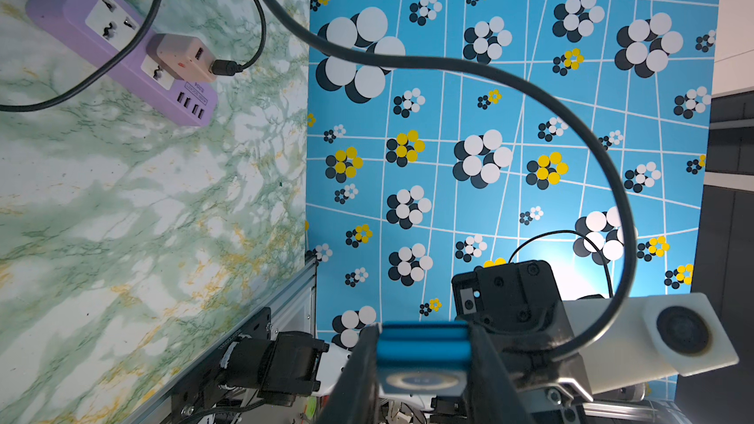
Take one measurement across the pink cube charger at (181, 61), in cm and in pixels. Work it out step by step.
Actual span ≈ 4.3 cm
Opposite edges: (179, 78), (185, 36)
Span in the image = sqrt((185 - 179)^2 + (78 - 36)^2) = 42 px
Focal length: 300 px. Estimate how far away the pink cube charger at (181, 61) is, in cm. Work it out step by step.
Distance = focal length * actual span / span in the image = 300 * 4.3 / 42 = 30.7 cm
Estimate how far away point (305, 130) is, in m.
0.699
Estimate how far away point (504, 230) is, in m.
0.769
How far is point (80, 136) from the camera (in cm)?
26.4
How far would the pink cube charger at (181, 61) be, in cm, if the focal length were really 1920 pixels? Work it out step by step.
Distance = focal length * actual span / span in the image = 1920 * 4.3 / 42 = 196.6 cm
